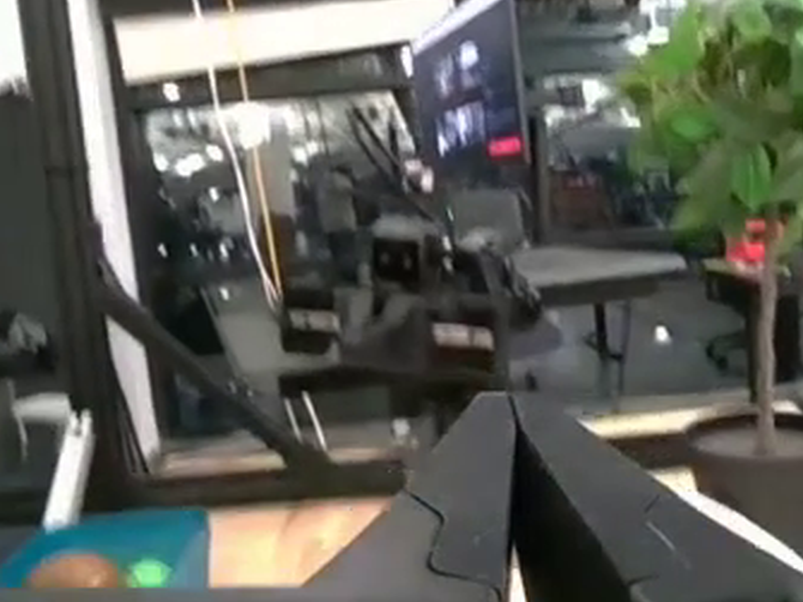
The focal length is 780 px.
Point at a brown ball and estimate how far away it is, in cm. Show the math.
Position in the image: (75, 569)
Opposite edges: (34, 570), (118, 570)
Size in the image = 118 - 34 = 84 px
True size ≈ 5.3 cm
Distance = focal length × true size / size in the image = 780 × 5.3 / 84 = 49.2 cm
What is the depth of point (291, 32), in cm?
364.2
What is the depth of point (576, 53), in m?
3.889
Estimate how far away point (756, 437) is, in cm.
60.8
